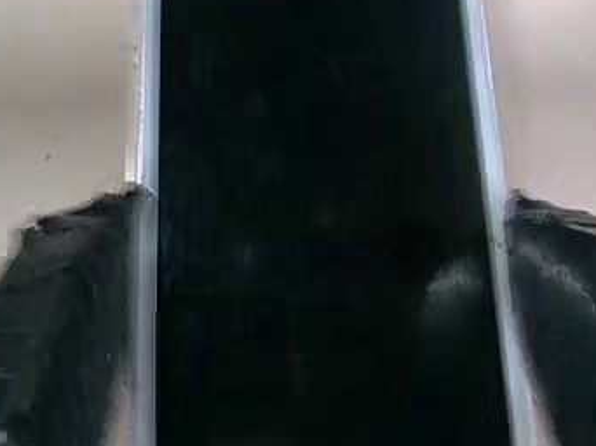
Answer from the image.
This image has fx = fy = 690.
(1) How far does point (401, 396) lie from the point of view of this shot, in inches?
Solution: 3.9
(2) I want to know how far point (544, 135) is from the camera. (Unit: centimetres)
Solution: 11.7
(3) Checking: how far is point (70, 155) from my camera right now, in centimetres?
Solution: 10.5
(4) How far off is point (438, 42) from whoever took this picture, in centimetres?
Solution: 11.2
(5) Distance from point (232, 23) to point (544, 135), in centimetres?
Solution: 5.5
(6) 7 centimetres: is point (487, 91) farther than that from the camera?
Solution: yes
